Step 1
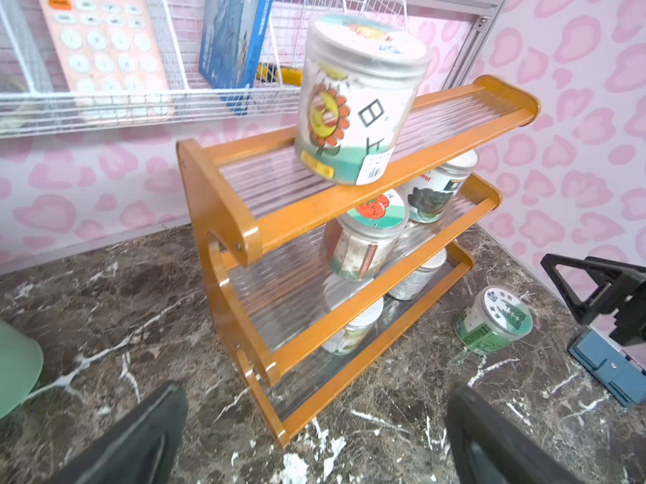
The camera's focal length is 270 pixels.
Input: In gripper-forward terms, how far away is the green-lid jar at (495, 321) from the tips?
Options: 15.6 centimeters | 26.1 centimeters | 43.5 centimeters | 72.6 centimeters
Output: 26.1 centimeters
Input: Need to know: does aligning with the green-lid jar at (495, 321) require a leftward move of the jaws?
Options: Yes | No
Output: No
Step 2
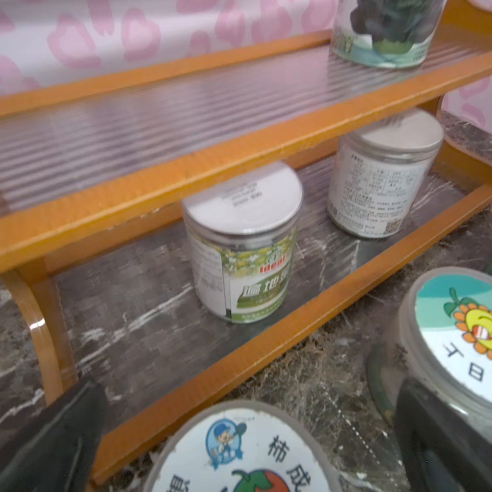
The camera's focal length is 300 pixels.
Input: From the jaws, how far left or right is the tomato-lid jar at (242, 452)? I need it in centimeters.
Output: 0.2 centimeters left.
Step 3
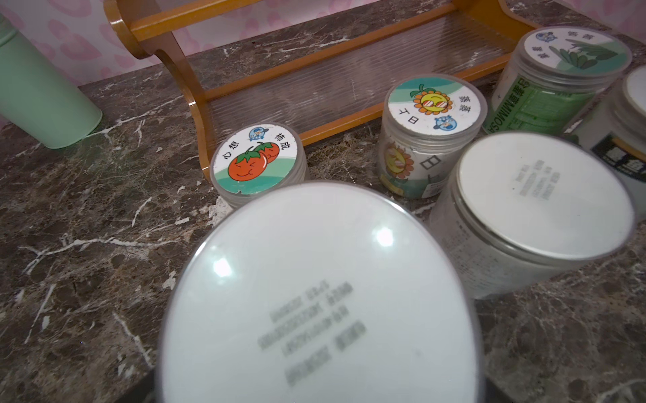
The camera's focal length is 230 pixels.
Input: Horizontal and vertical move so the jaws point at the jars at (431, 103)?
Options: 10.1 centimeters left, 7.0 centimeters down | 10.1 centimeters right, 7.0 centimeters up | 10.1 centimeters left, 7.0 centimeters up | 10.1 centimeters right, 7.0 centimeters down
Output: 10.1 centimeters right, 7.0 centimeters up
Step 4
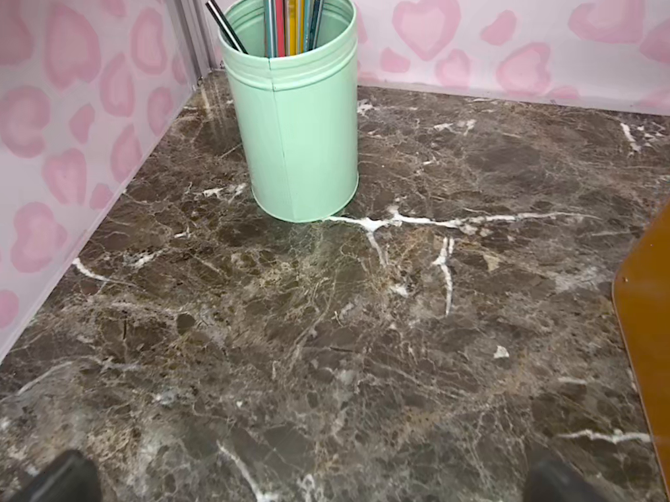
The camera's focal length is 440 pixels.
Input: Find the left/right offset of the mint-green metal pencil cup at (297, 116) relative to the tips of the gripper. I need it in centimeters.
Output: 0.5 centimeters left.
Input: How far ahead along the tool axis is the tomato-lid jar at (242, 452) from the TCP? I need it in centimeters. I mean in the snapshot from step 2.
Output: 1.1 centimeters.
